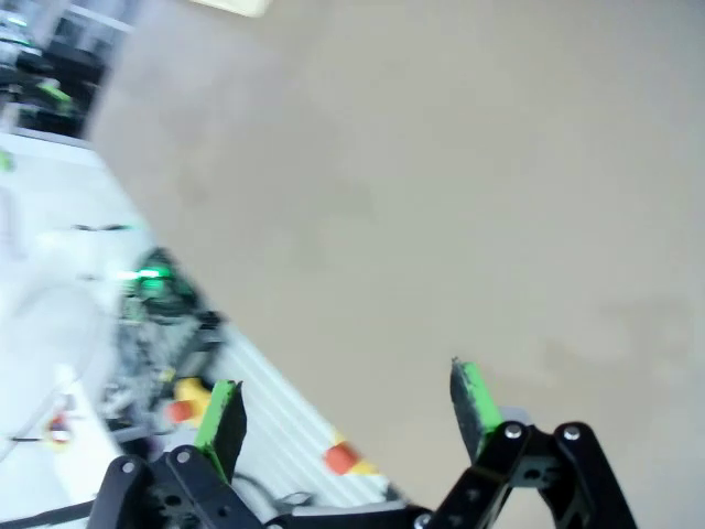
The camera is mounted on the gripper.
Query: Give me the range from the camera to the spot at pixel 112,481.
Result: 8.9 cm
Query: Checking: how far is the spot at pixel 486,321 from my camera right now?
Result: 31.3 cm
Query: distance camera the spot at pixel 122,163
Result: 59.2 cm
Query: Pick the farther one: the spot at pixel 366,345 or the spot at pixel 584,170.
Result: The spot at pixel 366,345
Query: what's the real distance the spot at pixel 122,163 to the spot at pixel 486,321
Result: 62.3 cm
